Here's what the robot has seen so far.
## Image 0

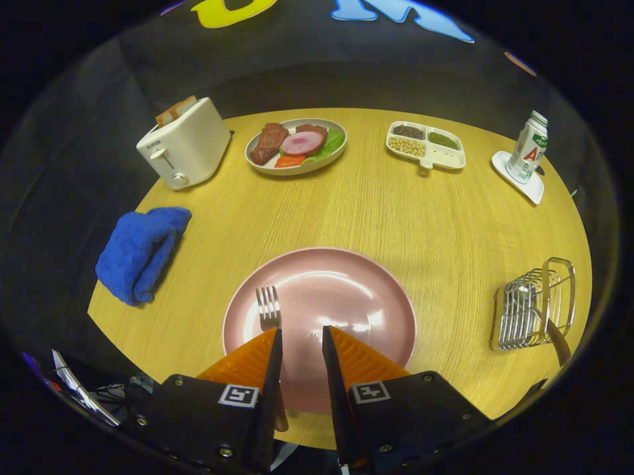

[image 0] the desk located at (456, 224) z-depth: 268 mm
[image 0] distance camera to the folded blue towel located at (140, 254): 232 mm
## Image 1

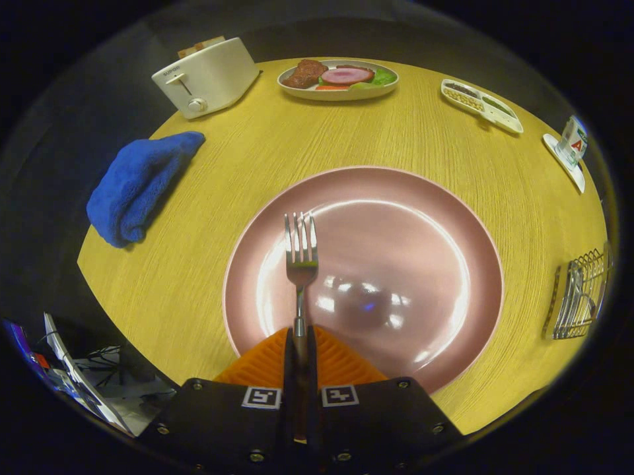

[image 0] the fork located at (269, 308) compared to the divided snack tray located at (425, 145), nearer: The fork
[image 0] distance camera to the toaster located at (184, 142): 298 mm
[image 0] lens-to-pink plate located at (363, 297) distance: 221 mm
